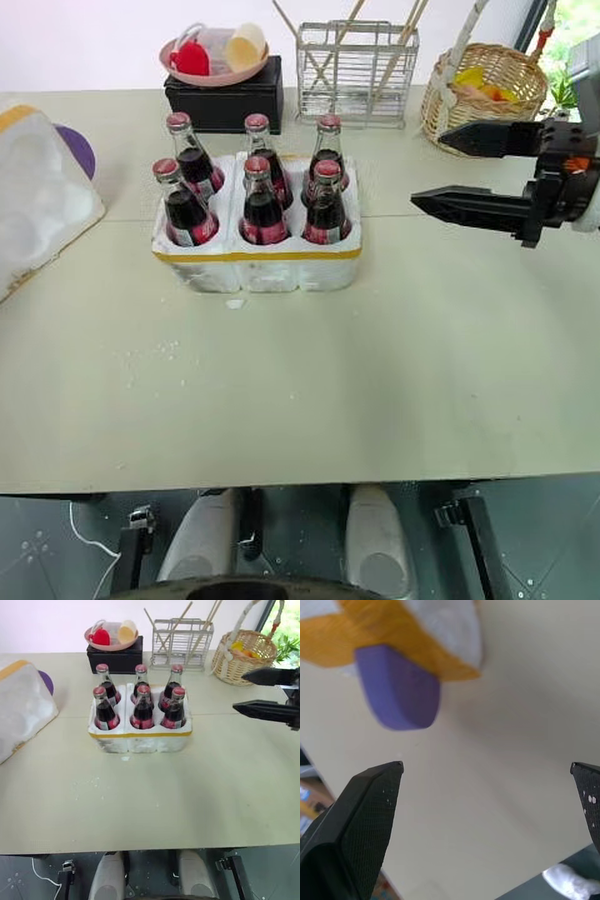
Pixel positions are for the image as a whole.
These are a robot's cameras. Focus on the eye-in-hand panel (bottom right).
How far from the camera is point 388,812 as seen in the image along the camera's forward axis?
0.087 metres

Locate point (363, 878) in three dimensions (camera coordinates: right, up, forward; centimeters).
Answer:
(-2.3, -3.5, 6.8)

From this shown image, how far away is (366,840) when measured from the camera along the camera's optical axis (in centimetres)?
6.9

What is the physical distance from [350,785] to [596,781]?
0.264 ft

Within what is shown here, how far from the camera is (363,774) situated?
8.1cm

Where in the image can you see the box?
(389, 632)

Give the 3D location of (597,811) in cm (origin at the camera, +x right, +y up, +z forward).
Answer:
(5.0, -2.1, 8.1)

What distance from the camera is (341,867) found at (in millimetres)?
60

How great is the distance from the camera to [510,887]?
0.270 m

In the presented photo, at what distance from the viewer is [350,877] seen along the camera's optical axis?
0.062 m

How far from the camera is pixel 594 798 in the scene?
0.271 feet

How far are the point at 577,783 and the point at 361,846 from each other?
81mm

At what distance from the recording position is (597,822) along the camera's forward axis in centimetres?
8.1
